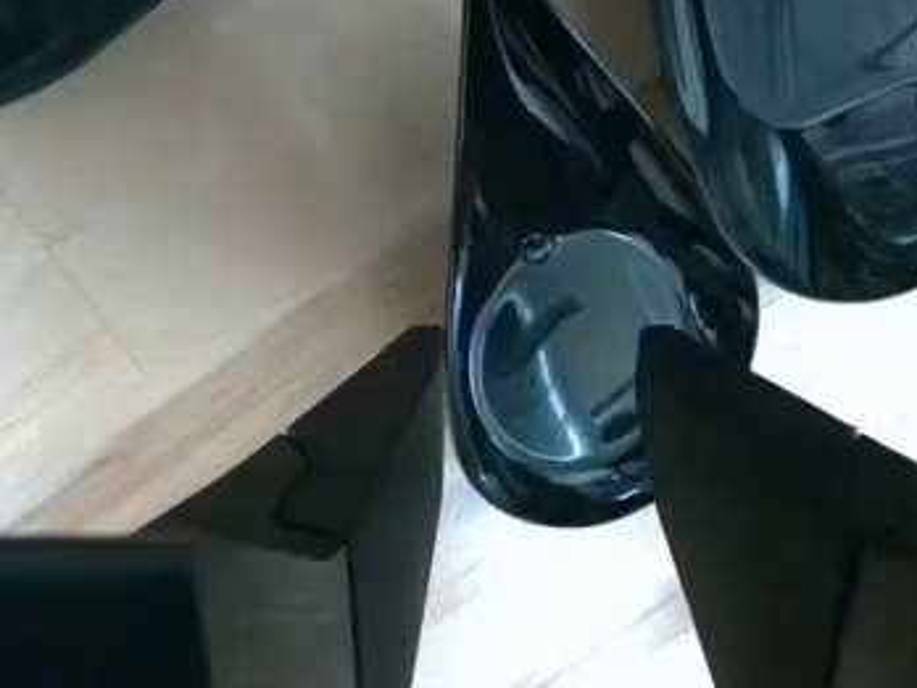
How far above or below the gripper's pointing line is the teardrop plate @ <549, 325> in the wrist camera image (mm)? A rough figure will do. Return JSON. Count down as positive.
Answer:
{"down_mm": -6}
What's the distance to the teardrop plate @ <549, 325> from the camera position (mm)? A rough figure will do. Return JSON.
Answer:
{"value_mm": 108}
